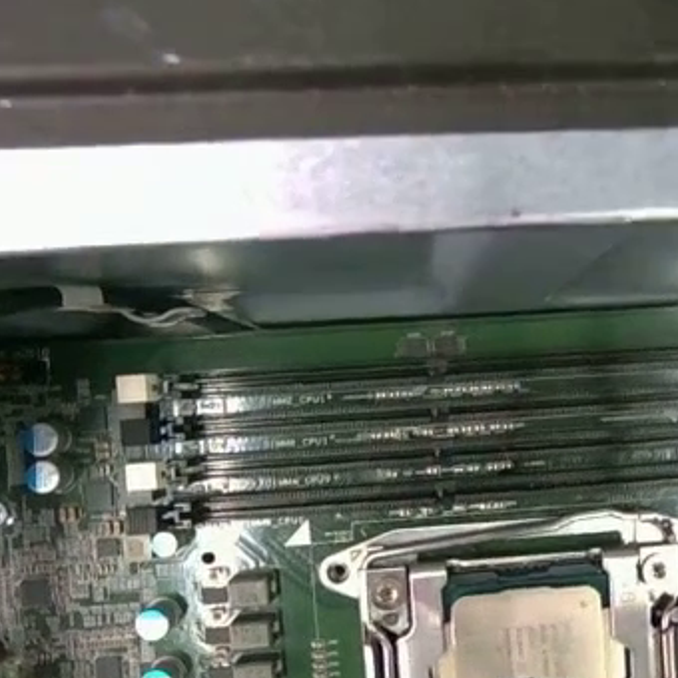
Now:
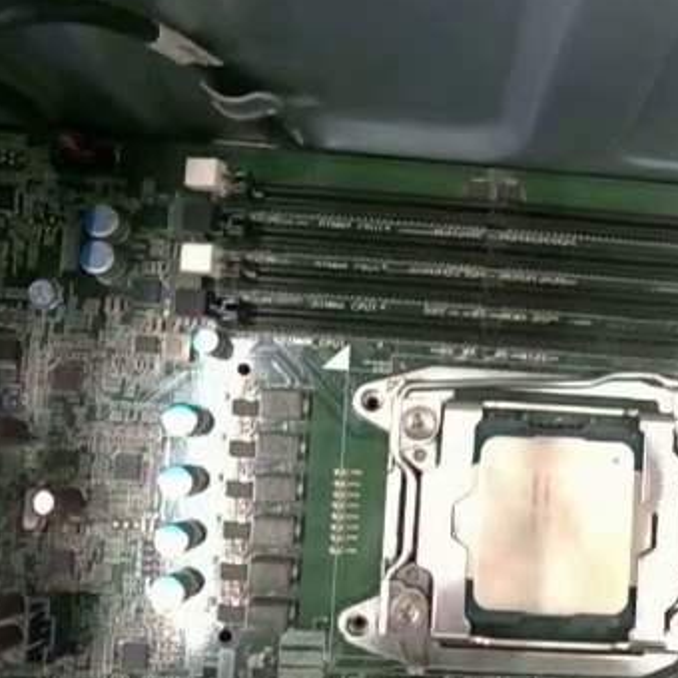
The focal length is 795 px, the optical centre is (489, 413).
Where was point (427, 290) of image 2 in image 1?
[378, 455]
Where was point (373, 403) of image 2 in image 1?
[340, 574]
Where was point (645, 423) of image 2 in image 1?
[608, 560]
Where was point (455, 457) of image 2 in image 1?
[426, 618]
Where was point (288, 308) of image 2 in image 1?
[241, 494]
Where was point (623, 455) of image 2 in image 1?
[589, 597]
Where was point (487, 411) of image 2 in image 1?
[452, 569]
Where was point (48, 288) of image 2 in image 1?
[1, 508]
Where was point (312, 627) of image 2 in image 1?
out of view
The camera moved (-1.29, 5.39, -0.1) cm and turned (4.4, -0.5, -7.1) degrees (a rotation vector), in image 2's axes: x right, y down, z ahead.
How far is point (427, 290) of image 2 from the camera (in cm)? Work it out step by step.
Match in image 1: (378, 455)
Lens distortion: small
Corrected for the turn = (378, 455) rotated by (-4.4, 0.5, 7.1) degrees = (376, 503)
Parallax in y = 503 − 290 = 213 px
Pixels from centre = 503 − 413 = 90 px
Depth = (focal length × move down − pixels from centre × move ahead) / parallax = (795 × 5.39 − 90 × (-0.1)) / 213 = (4285.05 − (-9)) / 213 = 4294.05 / 213 = 20.2 cm
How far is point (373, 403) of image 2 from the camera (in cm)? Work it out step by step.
Match in image 1: (340, 574)
Lens distortion: small
Corrected for the turn = (340, 574) rotated by (-4.4, 0.5, 7.1) degrees = (322, 618)
Parallax in y = 618 − 403 = 215 px
Pixels from centre = 618 − 413 = 205 px
Depth = (focal length × move down − pixels from centre × move ahead) / parallax = (795 × 5.39 − 205 × (-0.1)) / 215 = (4285.05 − (-20.5)) / 215 = 4305.55 / 215 = 20.0 cm
